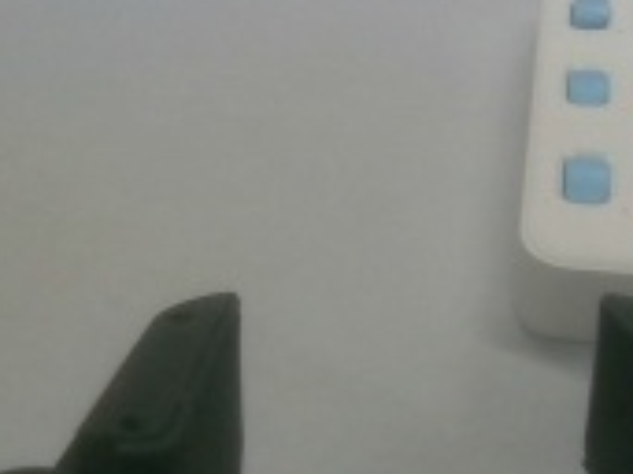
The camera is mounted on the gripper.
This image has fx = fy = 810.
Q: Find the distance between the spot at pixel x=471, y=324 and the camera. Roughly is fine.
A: Somewhere near 21cm.
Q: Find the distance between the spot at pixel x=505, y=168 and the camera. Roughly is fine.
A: Somewhere near 26cm.
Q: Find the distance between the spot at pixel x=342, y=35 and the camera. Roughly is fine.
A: Somewhere near 33cm.
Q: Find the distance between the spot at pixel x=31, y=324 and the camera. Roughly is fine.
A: Somewhere near 23cm.
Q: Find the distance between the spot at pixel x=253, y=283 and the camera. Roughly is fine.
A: Somewhere near 23cm.
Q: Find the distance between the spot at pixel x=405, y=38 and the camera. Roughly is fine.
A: Somewhere near 32cm.
